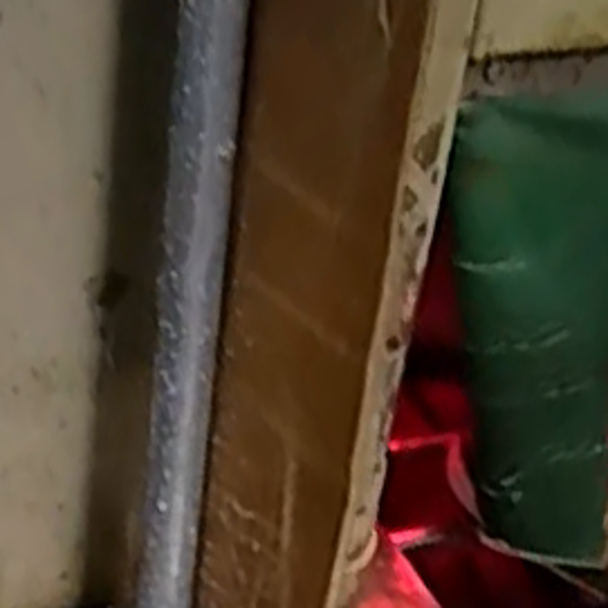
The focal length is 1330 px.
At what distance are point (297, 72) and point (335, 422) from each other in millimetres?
102

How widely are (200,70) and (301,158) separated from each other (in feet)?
0.130

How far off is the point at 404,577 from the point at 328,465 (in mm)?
213

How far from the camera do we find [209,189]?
15.91 inches

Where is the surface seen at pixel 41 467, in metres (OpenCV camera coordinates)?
(-0.099, 0.062, 0.497)

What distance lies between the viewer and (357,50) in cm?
34.9

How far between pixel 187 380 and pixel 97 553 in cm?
13.0

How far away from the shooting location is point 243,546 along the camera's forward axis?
0.458m

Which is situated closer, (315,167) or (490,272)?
(315,167)

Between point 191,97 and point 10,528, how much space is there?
20.5cm

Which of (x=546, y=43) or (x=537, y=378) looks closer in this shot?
(x=546, y=43)

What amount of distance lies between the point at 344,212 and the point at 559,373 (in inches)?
9.59

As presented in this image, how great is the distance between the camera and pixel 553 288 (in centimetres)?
55.8

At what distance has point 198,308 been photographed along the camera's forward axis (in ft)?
1.385

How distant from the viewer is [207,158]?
1.303 feet

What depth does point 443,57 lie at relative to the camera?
42.2 cm

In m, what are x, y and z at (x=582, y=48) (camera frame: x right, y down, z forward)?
(0.103, -0.095, 0.505)

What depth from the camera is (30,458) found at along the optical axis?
1.613 feet

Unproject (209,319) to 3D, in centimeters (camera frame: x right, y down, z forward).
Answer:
(-3.0, 0.5, 42.6)

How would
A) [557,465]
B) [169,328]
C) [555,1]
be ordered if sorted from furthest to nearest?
[557,465] > [555,1] > [169,328]

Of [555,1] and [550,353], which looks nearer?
[555,1]

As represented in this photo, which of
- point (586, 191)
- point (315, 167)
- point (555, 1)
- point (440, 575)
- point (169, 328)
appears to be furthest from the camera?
point (440, 575)

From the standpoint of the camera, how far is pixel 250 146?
1.308 ft
